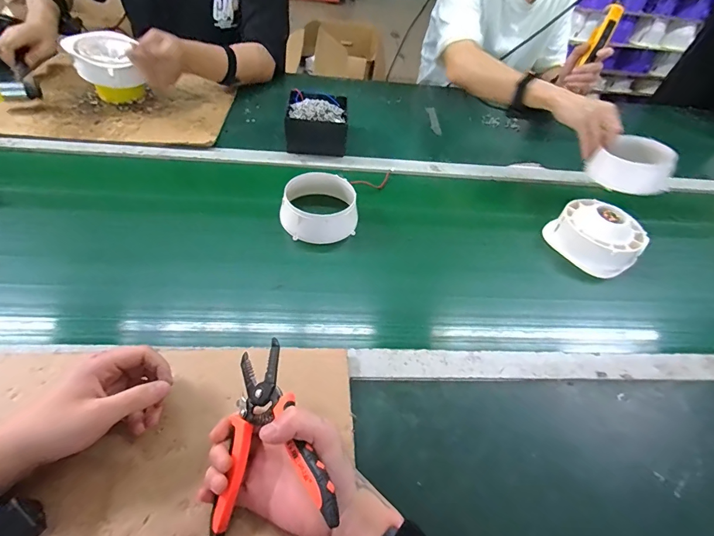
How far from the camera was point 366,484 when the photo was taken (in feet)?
1.031

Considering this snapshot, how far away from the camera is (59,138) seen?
2.292 feet

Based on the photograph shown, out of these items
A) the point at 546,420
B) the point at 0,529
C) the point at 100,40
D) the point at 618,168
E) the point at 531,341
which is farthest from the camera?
the point at 100,40

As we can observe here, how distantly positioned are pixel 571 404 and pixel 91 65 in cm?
99.2

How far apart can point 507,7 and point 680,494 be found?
986 millimetres

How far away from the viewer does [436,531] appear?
346 mm

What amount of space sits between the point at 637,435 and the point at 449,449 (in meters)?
0.219

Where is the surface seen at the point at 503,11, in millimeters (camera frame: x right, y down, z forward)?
(344, -603, 902)

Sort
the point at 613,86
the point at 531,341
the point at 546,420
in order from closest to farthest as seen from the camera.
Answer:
the point at 546,420 → the point at 531,341 → the point at 613,86

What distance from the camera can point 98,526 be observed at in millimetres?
321

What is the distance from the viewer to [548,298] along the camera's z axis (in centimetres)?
57.4

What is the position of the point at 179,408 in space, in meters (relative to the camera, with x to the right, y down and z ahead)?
(-0.182, 0.145, 0.393)

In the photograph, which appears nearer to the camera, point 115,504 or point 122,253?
point 115,504

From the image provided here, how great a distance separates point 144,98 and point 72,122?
161 millimetres

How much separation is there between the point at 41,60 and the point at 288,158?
62.6cm

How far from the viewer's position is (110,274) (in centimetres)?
53.3

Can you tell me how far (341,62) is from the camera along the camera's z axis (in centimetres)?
176.3

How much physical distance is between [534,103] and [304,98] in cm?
45.3

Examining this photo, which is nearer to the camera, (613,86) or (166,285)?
(166,285)

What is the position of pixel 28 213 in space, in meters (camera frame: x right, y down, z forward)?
(-0.497, -0.083, 0.578)

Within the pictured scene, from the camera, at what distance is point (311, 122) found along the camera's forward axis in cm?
73.1

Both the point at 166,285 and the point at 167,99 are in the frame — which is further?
the point at 167,99

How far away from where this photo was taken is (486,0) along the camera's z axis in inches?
33.76
